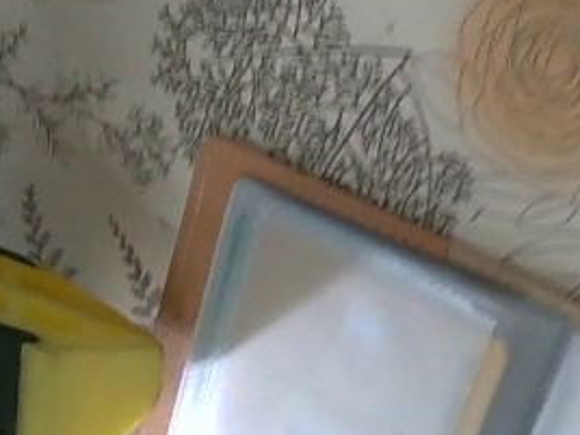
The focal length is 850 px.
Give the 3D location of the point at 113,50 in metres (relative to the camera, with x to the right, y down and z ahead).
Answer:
(-0.041, -0.039, 0.199)

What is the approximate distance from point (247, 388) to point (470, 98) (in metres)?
0.08

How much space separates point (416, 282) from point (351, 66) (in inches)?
1.73

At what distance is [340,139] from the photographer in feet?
0.55

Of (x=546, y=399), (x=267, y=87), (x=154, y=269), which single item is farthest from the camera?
(x=154, y=269)

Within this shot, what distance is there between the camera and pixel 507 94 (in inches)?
5.85

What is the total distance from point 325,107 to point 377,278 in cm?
3.6

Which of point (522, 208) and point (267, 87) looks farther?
point (267, 87)

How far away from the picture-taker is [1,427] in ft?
0.51

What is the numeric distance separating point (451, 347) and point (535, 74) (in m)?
0.05

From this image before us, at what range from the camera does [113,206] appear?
0.676 feet

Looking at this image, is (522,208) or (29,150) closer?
(522,208)

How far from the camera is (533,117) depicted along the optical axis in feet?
0.48

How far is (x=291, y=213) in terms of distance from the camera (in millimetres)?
174

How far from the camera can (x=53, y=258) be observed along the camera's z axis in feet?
0.72

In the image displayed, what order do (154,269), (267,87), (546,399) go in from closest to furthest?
(546,399) → (267,87) → (154,269)

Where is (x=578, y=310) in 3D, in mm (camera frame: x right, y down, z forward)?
(51, 16, 148)

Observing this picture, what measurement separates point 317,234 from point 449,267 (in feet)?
0.09

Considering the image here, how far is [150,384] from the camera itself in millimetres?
182

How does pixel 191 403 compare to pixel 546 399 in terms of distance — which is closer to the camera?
pixel 546 399

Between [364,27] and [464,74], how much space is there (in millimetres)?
23

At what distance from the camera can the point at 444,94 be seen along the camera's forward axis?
0.15 m

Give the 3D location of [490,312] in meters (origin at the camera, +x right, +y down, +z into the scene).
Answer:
(0.036, 0.017, 0.150)
